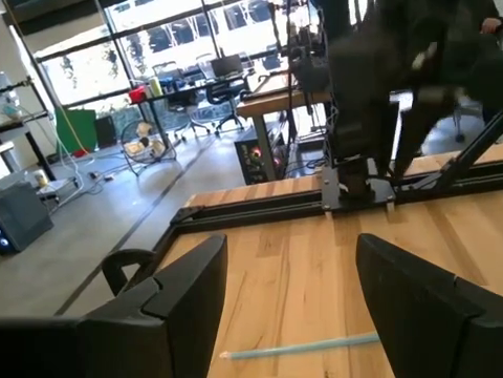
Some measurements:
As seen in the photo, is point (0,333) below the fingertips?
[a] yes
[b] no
a
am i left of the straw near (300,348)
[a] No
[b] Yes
b
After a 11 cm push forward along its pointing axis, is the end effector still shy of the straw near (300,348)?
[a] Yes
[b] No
a
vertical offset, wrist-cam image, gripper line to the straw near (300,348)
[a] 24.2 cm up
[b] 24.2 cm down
b
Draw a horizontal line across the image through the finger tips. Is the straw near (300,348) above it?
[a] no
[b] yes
a
